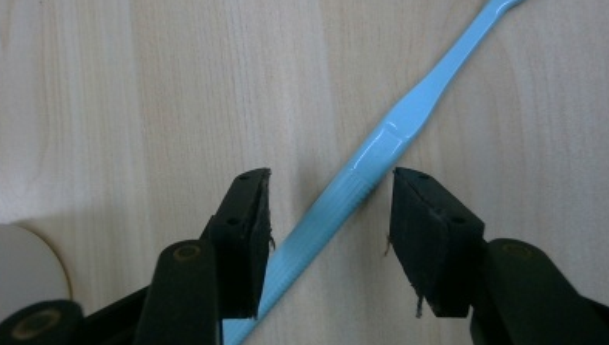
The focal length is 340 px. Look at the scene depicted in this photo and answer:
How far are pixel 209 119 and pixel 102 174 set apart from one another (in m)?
0.06

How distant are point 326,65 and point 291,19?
22 mm

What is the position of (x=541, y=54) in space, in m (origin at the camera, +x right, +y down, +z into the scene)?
(0.076, -0.038, 0.106)

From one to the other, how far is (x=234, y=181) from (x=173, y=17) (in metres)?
0.08

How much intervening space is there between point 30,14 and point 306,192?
0.15m

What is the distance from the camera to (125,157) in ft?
0.46

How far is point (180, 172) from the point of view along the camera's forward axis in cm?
13.6

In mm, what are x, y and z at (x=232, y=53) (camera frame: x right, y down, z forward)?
(-28, -46, 129)

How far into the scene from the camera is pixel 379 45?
0.385ft

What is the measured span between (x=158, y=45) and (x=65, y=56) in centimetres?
4.7

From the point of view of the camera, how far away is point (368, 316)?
121 mm

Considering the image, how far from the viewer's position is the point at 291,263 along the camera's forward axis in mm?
123

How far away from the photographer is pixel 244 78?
0.13m

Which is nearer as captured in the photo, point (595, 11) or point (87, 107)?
point (595, 11)

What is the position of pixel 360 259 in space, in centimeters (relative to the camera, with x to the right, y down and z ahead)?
(2.0, 3.1, 12.1)

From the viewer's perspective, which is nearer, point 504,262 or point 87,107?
point 504,262

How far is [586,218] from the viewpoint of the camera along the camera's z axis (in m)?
0.10

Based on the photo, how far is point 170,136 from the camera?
0.14 meters

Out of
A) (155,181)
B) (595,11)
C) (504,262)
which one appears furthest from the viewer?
(155,181)

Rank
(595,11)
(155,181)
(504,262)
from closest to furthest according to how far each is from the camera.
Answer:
(504,262)
(595,11)
(155,181)

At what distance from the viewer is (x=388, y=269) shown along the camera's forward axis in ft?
0.39

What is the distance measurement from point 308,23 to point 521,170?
0.09m

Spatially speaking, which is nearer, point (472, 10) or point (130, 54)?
point (472, 10)
